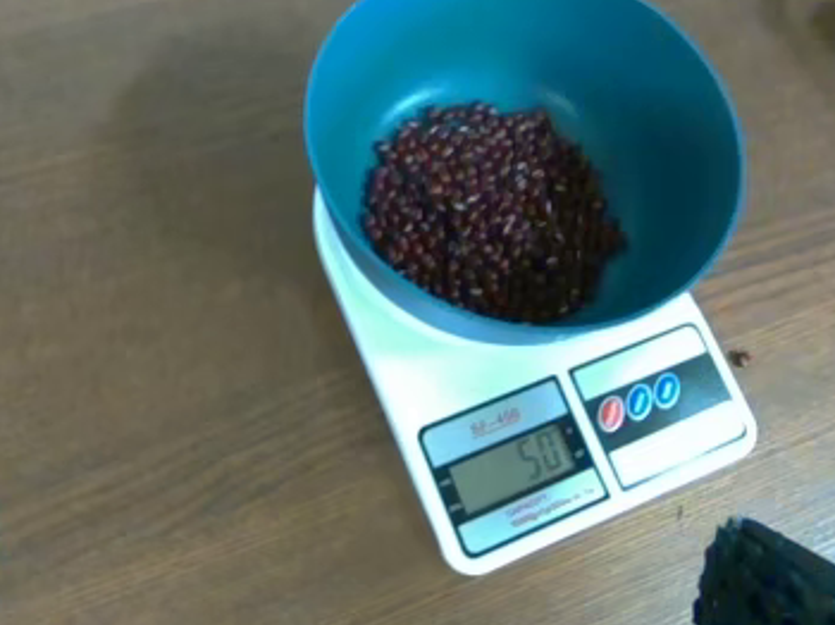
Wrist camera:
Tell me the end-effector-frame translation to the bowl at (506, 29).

Right by 2.7 inches; up by 0.8 inches; forward by 11.7 inches.

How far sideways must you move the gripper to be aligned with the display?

Right by 2.8 inches.

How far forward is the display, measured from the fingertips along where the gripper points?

Approximately 7.4 inches.

